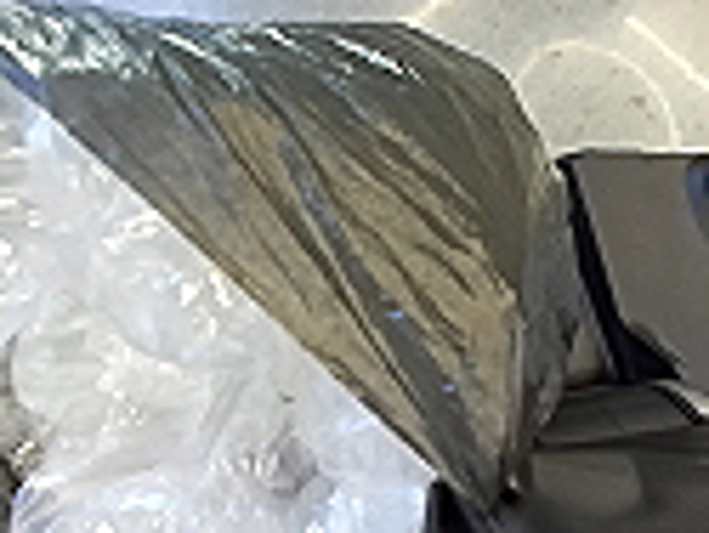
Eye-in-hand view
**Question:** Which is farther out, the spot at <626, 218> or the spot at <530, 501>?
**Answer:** the spot at <626, 218>

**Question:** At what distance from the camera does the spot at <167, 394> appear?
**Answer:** Close to 15.1 cm.

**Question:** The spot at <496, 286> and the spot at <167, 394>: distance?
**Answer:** My estimate is 9.8 cm.

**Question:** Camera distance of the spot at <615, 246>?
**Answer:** It's 51.4 cm away.

